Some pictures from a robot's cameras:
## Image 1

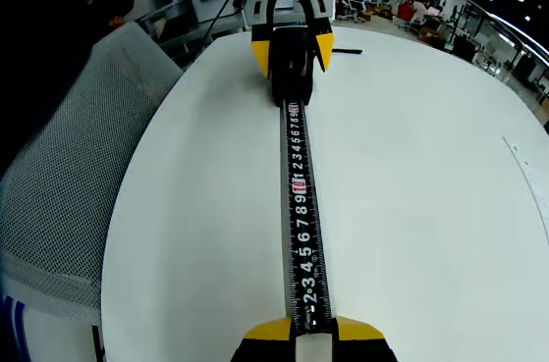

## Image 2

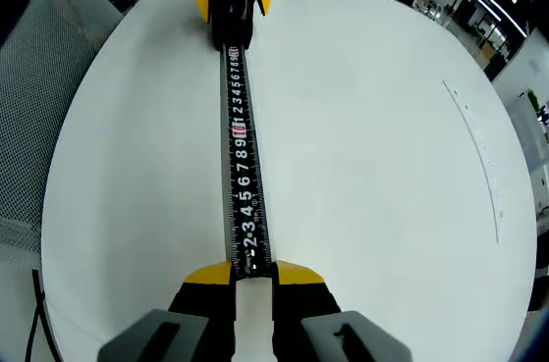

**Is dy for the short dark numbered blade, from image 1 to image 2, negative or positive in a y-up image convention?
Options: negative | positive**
positive

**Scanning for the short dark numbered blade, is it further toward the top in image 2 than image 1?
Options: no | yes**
yes

